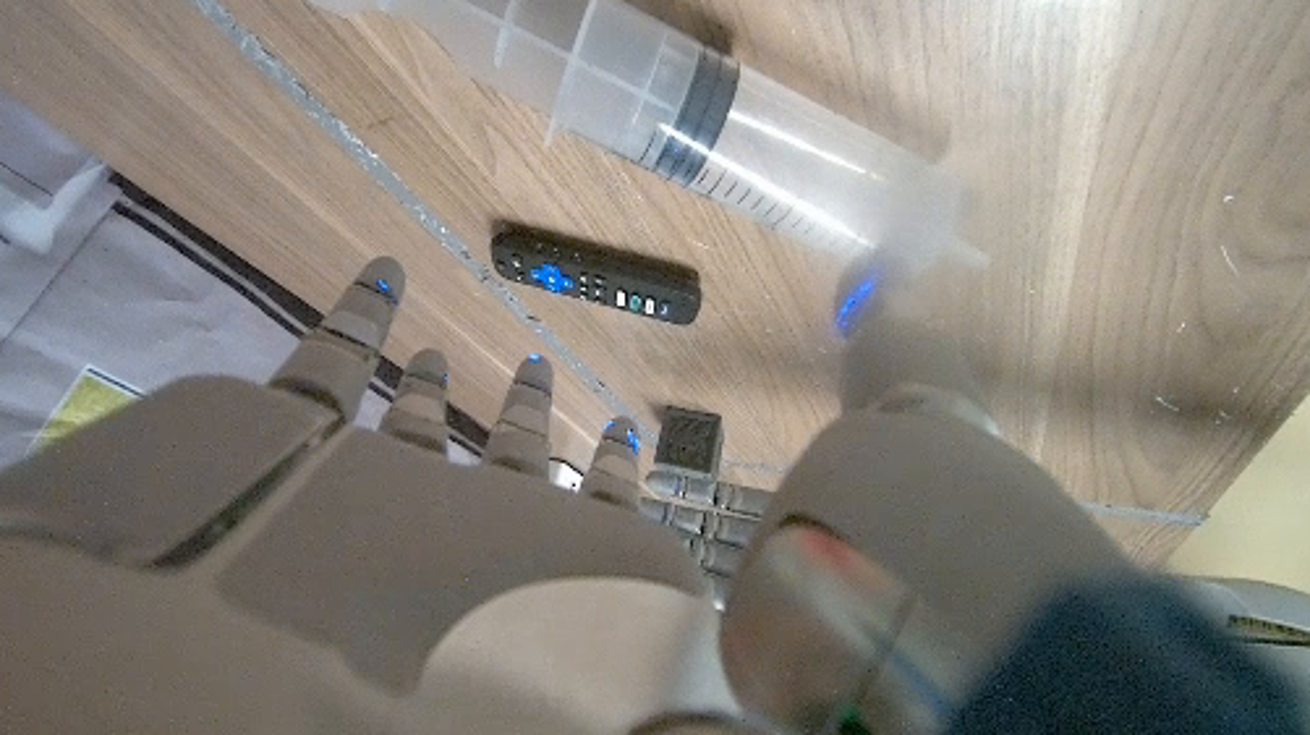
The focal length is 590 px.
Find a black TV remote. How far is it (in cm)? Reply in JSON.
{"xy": [610, 278], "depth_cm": 35.7}
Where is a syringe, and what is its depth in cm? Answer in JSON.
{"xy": [553, 43], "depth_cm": 20.2}
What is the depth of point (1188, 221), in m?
0.236
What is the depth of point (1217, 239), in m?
0.239
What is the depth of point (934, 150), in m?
0.240
